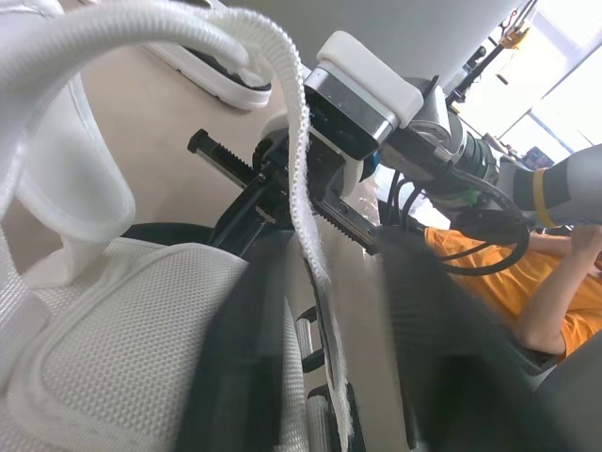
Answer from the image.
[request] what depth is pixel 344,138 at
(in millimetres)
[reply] 160mm or so.
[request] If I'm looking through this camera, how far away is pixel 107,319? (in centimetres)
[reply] About 10cm from the camera.
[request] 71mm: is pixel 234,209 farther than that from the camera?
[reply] yes
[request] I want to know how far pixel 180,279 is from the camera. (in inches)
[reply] Around 4in.
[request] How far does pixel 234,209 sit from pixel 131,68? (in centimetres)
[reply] approx 23cm
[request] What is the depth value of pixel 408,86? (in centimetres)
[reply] Around 14cm.
